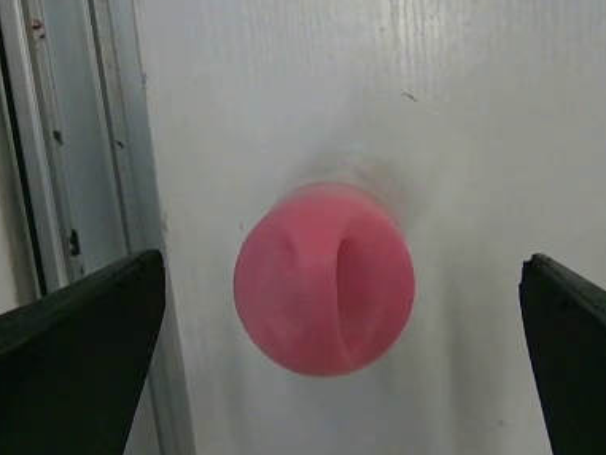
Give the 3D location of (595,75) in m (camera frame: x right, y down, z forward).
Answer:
(0.118, -0.061, 0.238)

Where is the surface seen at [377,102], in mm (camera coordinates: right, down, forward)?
(31, -51, 251)

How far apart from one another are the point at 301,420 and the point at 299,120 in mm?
131

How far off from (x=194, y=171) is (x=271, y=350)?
13.8 centimetres

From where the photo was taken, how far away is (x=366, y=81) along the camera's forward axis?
250 mm

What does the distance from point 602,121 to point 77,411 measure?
21.8cm

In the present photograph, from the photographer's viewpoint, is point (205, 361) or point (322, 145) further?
point (205, 361)

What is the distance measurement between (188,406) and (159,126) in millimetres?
124

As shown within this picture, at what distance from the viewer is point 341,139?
0.255 metres

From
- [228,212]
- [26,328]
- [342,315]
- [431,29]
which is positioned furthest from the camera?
[228,212]

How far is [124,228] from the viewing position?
28.2 cm

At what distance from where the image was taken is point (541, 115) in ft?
0.799

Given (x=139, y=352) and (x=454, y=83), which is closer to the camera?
(x=139, y=352)

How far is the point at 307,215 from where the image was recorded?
0.136 meters

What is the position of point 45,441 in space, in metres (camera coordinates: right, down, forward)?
(-0.039, 0.033, 0.102)

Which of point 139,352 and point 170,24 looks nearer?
point 139,352

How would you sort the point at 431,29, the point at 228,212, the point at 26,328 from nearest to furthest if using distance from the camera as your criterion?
the point at 26,328, the point at 431,29, the point at 228,212

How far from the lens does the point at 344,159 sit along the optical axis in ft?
0.843

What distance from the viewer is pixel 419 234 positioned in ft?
0.849

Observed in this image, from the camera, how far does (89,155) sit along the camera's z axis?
280mm

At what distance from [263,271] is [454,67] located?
14.7 centimetres

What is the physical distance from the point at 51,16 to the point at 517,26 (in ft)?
0.641

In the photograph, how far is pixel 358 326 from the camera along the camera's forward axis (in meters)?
0.137
